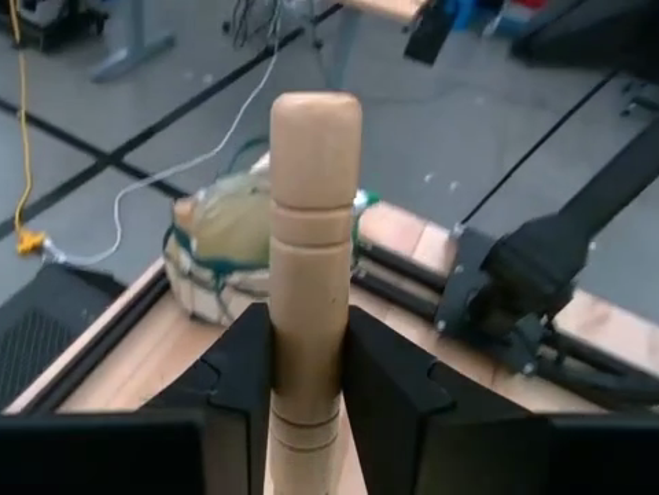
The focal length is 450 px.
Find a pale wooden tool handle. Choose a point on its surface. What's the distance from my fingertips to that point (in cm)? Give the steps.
Where the fingertips would meet: at (307, 329), depth ≈ 11.0 cm
Pale wooden tool handle: at (315, 117), depth ≈ 7.7 cm
Forward = object depth - fingertip depth = 7.7 - 11.0 = -3.3 cm
Right of the fingertips ≈ -0.2 cm
Down from the fingertips ≈ -4.2 cm
Distance = √(forward² + right² + down²) = √((-3.3)² + (-0.2)² + (-4.2)²) = 5.3 cm
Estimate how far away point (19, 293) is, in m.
0.699
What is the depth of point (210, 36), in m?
2.986
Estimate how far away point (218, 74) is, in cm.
264.9
